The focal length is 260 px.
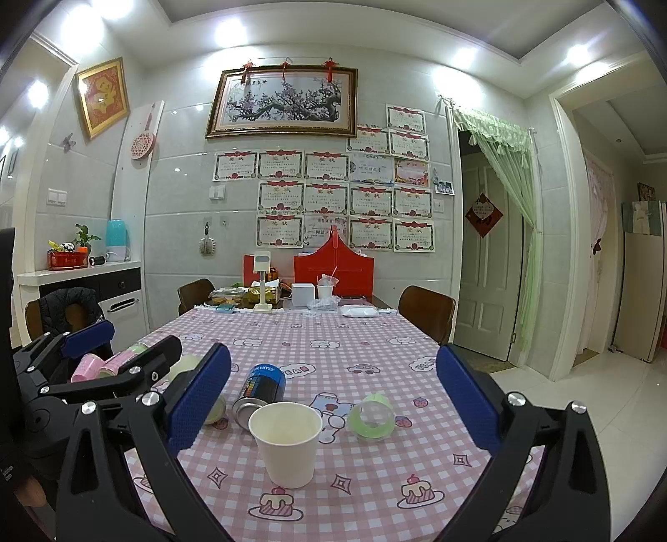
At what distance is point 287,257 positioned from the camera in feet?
4.87

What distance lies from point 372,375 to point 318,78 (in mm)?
1744

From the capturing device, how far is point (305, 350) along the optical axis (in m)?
0.62

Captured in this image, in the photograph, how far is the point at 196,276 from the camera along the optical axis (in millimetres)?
1444

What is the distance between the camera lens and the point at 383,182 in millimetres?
1488

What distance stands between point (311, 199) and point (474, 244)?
1676 millimetres

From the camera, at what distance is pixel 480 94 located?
1477 millimetres

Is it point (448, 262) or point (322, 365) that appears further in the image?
point (448, 262)

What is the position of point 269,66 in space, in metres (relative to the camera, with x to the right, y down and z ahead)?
(-0.427, -1.403, 1.308)

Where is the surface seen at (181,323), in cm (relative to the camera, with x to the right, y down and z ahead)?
(-49.5, 16.9, 72.9)

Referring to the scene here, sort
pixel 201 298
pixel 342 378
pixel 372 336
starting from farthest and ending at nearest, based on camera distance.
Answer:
pixel 201 298 → pixel 372 336 → pixel 342 378

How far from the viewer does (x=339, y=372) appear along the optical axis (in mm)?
508

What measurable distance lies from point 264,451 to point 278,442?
0.158 ft

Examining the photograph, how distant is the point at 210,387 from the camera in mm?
88

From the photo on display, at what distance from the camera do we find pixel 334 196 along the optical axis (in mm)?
1472

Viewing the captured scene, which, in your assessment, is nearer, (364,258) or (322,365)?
(322,365)

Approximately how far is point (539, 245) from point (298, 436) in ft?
7.35

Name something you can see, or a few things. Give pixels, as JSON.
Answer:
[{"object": "green-rimmed clear cup", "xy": [372, 417]}]
